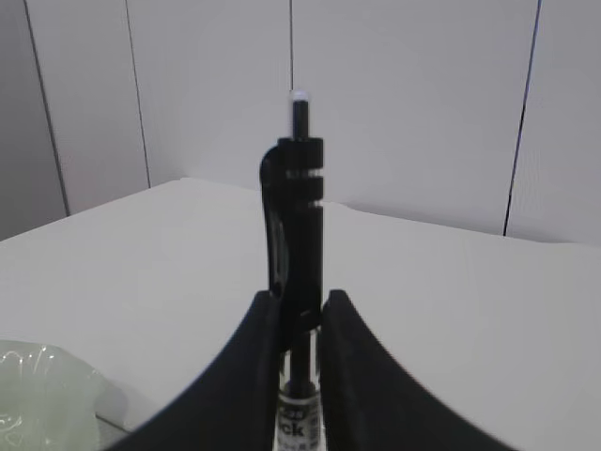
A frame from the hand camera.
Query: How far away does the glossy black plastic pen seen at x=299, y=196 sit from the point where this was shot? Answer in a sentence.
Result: From the lens, the glossy black plastic pen seen at x=299, y=196 is about 10.7 cm away.
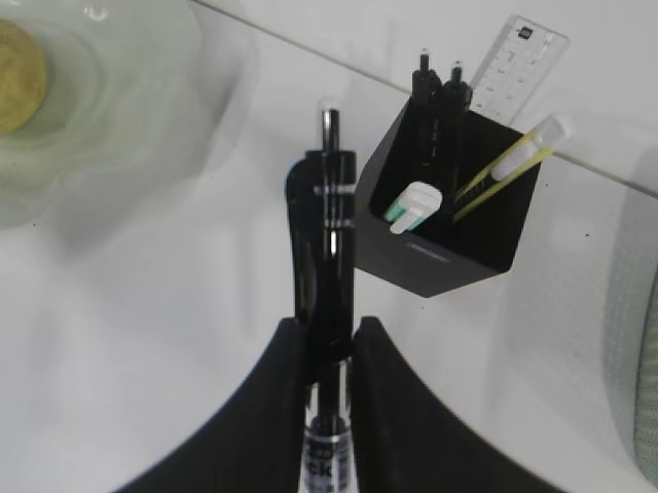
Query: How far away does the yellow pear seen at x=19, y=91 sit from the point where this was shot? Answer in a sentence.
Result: From the lens, the yellow pear seen at x=19, y=91 is about 28.6 cm away.
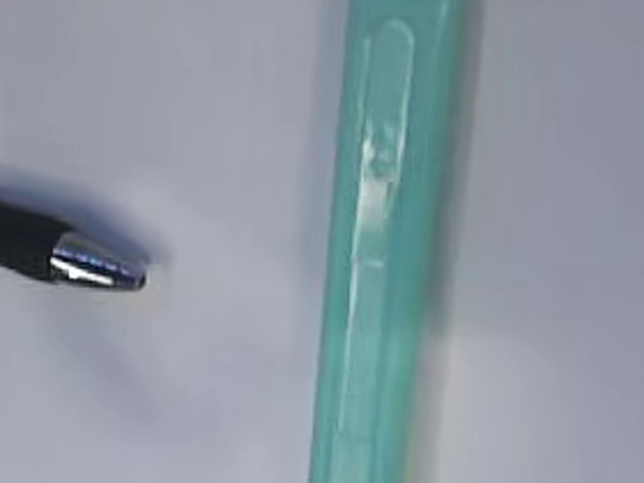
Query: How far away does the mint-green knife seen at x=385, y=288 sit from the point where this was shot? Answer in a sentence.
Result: From the lens, the mint-green knife seen at x=385, y=288 is about 17.6 cm away.
